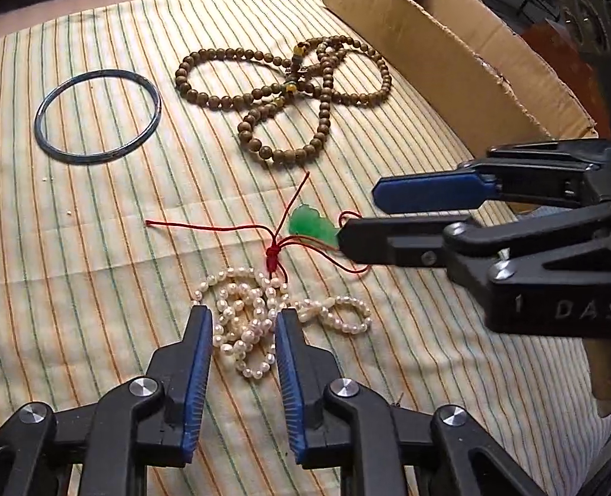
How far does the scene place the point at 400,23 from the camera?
228mm

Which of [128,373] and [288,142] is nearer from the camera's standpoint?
[128,373]

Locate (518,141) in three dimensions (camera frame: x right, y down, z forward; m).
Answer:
(0.148, -0.068, 0.209)

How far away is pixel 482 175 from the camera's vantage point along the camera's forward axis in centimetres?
15.1

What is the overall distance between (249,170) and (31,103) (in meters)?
0.130

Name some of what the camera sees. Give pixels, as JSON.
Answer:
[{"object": "dark bangle", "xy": [97, 115]}, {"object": "white pearl necklace", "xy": [256, 315]}, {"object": "brown bead necklace", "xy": [291, 96]}]

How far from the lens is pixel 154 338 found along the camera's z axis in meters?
0.128

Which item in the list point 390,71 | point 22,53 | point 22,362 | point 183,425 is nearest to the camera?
point 183,425

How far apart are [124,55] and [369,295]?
0.198m

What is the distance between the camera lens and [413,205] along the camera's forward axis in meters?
0.170

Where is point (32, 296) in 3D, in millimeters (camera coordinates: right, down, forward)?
(-107, 22, 114)

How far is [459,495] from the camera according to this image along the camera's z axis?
2.01 inches

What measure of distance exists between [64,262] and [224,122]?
109 millimetres

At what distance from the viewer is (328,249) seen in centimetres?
17.1

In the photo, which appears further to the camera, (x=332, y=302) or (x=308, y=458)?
(x=332, y=302)

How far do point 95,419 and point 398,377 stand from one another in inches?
5.19

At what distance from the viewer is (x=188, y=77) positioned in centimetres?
18.9

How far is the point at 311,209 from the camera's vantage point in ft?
0.575
